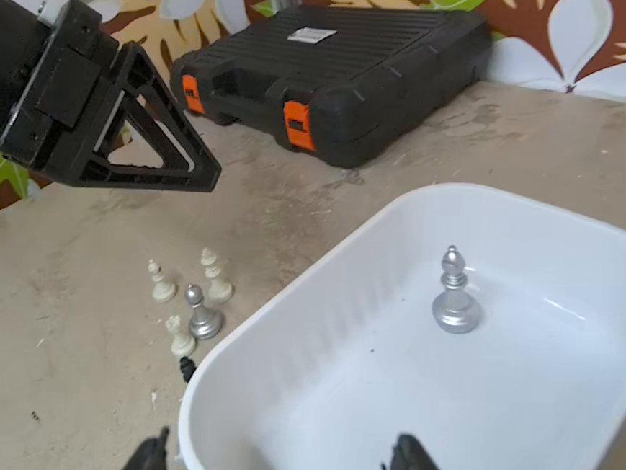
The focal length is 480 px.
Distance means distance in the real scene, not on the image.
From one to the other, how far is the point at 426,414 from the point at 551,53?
46.9 cm

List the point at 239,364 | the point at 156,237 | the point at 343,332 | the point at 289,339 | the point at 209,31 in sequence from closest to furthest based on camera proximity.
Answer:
1. the point at 239,364
2. the point at 289,339
3. the point at 343,332
4. the point at 156,237
5. the point at 209,31

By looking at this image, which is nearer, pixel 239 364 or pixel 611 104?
pixel 239 364

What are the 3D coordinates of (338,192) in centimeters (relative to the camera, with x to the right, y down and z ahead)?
(2.3, -4.2, 48.7)

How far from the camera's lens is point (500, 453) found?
0.272m

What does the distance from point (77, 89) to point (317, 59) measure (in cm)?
42.1

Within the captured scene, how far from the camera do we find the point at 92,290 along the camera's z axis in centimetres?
43.7

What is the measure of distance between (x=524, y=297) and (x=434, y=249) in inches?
2.54

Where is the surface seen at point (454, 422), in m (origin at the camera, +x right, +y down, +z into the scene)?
(0.077, 0.095, 0.288)

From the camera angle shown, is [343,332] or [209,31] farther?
[209,31]

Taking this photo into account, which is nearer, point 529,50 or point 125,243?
point 125,243

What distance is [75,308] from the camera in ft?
1.394

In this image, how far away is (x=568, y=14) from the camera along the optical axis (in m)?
0.550

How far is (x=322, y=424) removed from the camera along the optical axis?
0.299 metres

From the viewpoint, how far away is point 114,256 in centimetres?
47.2

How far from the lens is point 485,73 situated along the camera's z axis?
25.78 inches

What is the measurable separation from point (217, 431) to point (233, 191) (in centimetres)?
29.8

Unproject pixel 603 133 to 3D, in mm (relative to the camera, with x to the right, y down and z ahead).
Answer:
(275, -93, 482)

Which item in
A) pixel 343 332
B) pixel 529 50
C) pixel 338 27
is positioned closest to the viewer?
pixel 343 332

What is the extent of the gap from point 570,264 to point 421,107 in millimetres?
275

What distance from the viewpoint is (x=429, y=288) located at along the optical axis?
0.364 meters

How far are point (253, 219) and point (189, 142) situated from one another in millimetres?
234

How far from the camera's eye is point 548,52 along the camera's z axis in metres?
0.588
